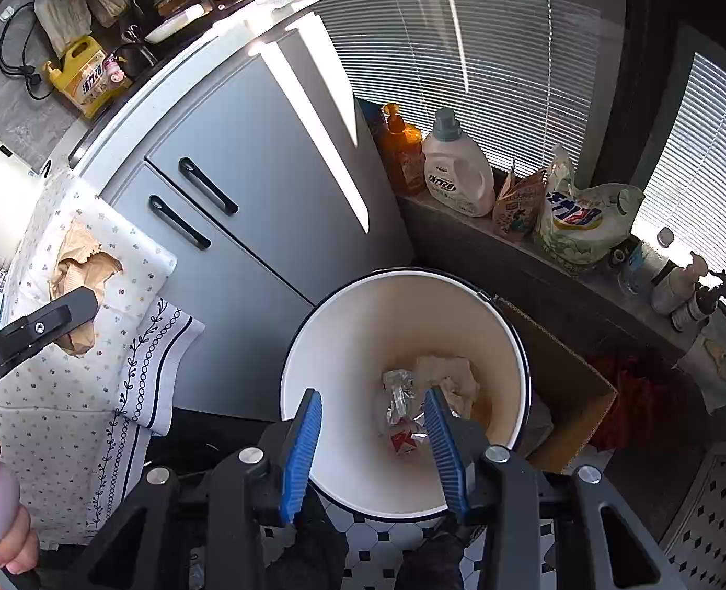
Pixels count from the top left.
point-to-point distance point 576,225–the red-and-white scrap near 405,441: 446 mm
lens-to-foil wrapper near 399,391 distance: 453 mm
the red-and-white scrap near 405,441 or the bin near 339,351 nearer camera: the bin
